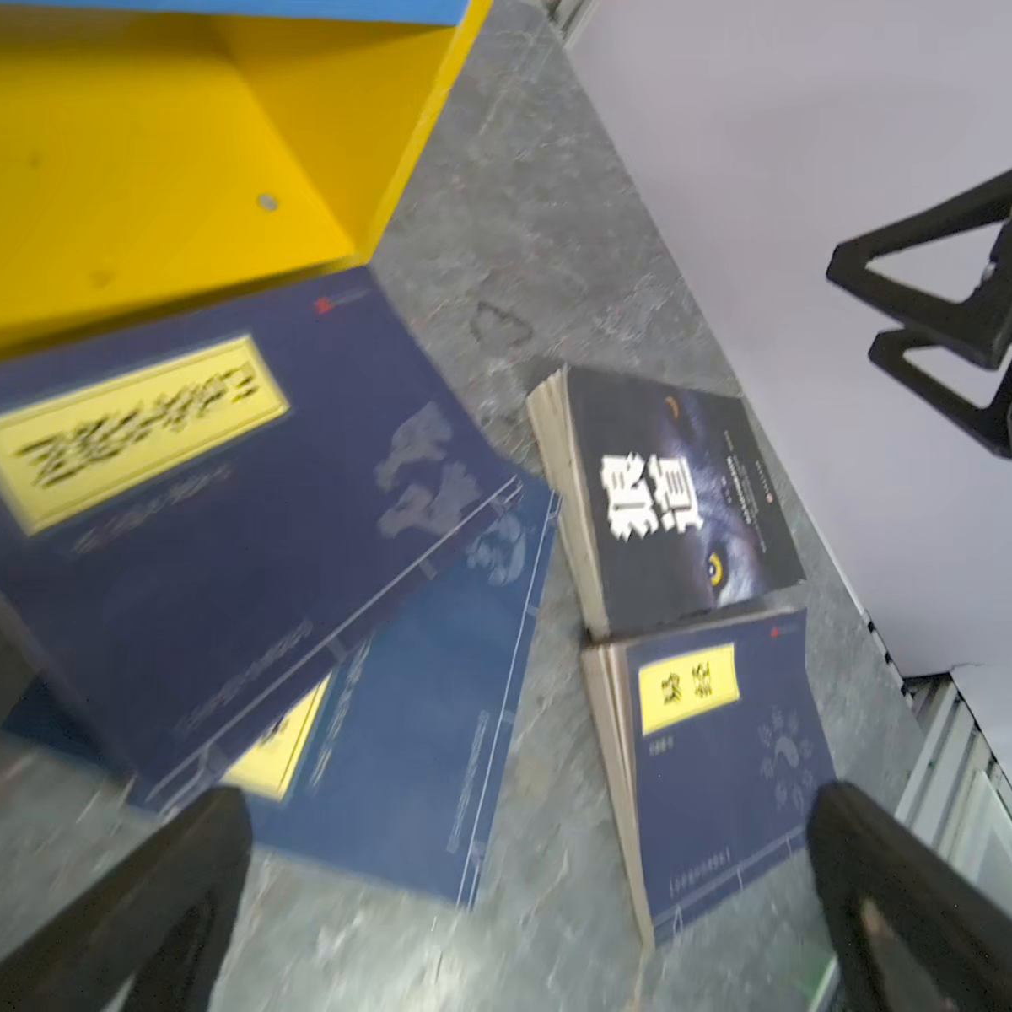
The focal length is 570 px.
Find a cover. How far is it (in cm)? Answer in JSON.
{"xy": [207, 482], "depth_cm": 20.1}
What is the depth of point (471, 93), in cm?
42.9
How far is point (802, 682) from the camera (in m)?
0.385
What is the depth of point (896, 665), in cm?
54.7
